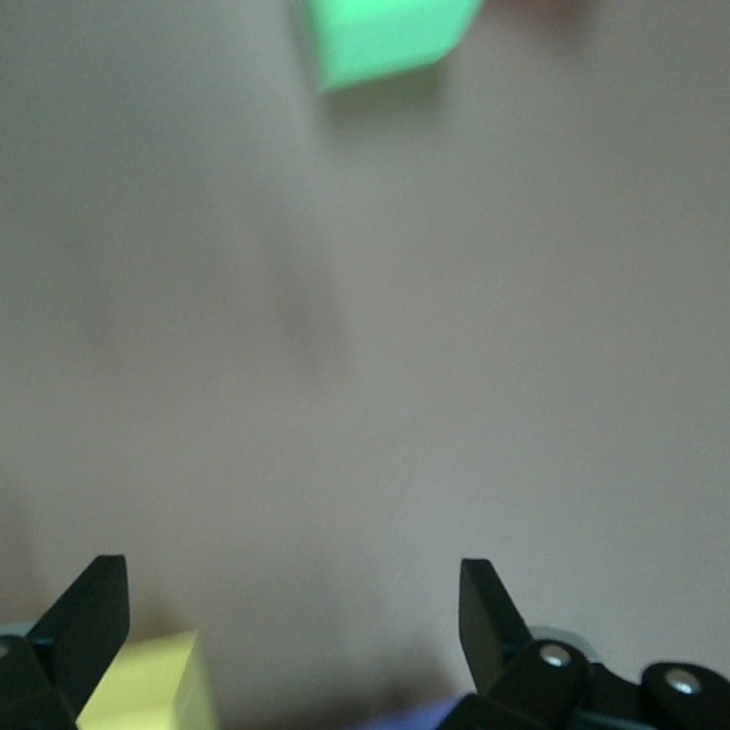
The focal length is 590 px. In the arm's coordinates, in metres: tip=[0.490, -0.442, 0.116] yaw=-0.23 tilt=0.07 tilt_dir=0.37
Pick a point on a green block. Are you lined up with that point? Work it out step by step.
Green block: at (367, 38)
Spot straight below the gripper: (295, 487)
Error right in the picture: about 0.034 m
Error up in the picture: about 0.189 m
Picture right, in the arm's axes = (cos(yaw), sin(yaw)) = (cos(-0.23), sin(-0.23)) = (0.974, -0.228)
Picture up, in the arm's axes = (-sin(yaw), cos(yaw)) = (0.228, 0.974)
Move = error right * picture right + error up * picture up = 0.034 * (0.974, -0.228) + 0.189 * (0.228, 0.974) = (0.076, 0.176) m
Target = tip + move = (0.490, -0.442) + (0.076, 0.176) = (0.566, -0.266) m
Distance to move = sqrt(0.076^2 + 0.176^2) = 0.192 m
Lined up (within 0.02 m)? 0.192 >= 0.02, so no
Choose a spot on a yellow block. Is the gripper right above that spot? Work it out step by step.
Yellow block: at (154, 688)
Spot straight below the gripper: (295, 487)
Error right in the picture: about -0.062 m
Error up in the picture: about -0.075 m
Picture right, in the arm's axes = (cos(yaw), sin(yaw)) = (cos(-0.23), sin(-0.23)) = (0.974, -0.228)
Picture up, in the arm's axes = (-sin(yaw), cos(yaw)) = (0.228, 0.974)
Move = error right * picture right + error up * picture up = -0.062 * (0.974, -0.228) + (-0.075) * (0.228, 0.974) = (-0.077, -0.059) m
Target = tip + move = (0.490, -0.442) + (-0.077, -0.059) = (0.413, -0.501) m
Distance to move = sqrt((-0.077)^2 + (-0.059)^2) = 0.097 m
Lined up (within 0.02 m)? 0.097 >= 0.02, so no
